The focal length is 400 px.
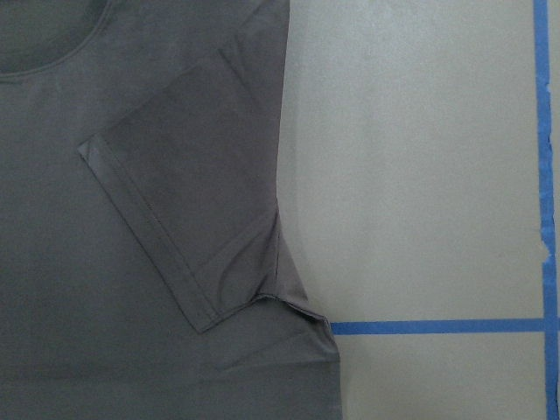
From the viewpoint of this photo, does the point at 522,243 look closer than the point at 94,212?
Yes

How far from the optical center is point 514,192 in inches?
11.62

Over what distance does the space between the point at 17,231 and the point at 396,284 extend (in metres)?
0.298

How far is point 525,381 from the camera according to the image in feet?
0.964

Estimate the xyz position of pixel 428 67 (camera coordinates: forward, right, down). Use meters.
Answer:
(0.300, 0.109, -0.105)

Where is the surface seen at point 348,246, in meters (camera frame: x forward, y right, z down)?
(0.304, 0.051, 0.028)

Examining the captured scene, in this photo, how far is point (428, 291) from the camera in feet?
0.982

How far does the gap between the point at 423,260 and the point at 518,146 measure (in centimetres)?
10.8

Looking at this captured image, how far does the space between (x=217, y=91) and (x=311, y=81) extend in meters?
0.072

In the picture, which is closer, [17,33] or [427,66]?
[427,66]

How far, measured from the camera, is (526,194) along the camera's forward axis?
294mm

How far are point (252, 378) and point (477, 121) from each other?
254 mm

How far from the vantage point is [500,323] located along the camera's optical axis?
0.295 meters

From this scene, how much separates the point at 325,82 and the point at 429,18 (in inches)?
3.51

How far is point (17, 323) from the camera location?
32.0 cm

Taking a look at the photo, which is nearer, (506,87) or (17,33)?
(506,87)

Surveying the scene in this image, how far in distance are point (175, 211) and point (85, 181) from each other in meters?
0.076

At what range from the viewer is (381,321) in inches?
11.89

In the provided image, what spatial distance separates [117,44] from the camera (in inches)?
12.45

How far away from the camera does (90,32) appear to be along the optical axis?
318 millimetres

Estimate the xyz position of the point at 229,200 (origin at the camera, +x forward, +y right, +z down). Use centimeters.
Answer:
(30.7, -3.9, -0.6)
